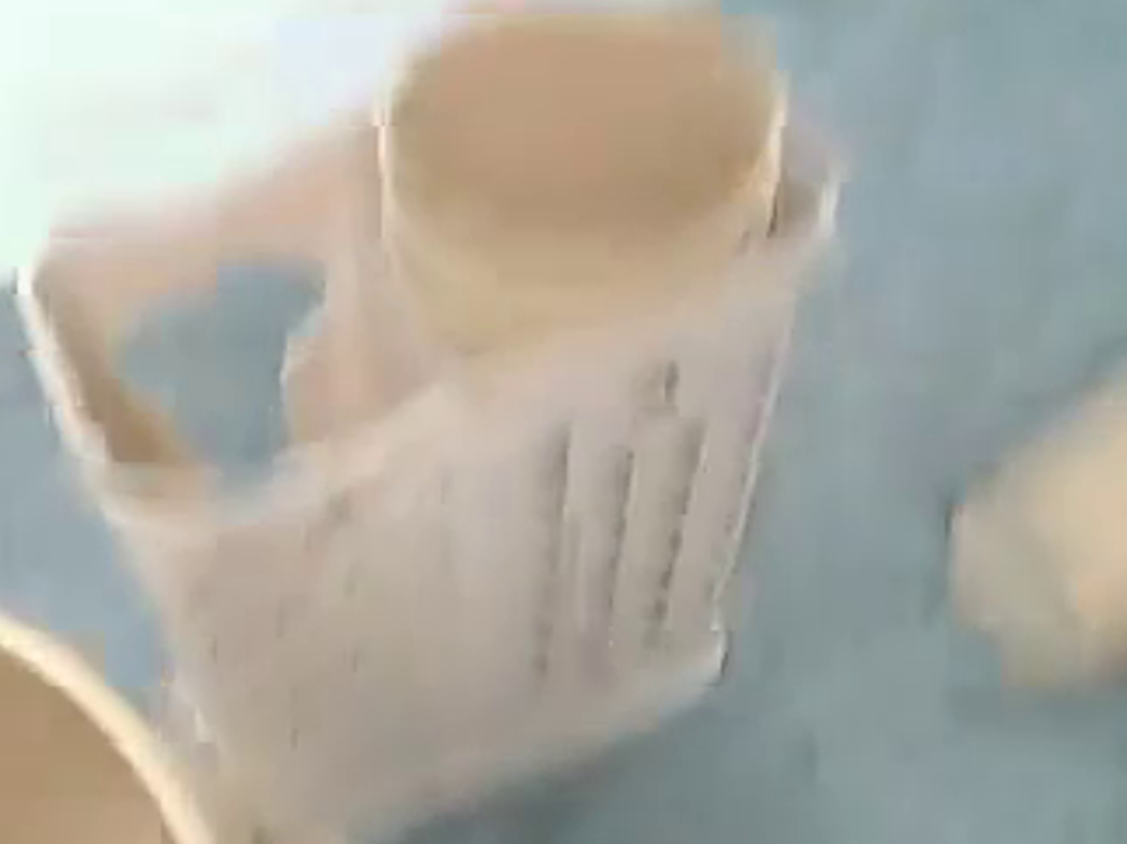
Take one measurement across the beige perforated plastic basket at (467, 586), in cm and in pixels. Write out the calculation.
Real size ≈ 14.2 cm
Opposite edges: (133, 570), (787, 320)
Apparent size = sqrt((787 - 133)^2 + (570 - 320)^2) = 700 px
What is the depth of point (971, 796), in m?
0.386
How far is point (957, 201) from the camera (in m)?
0.461
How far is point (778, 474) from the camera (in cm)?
42.7
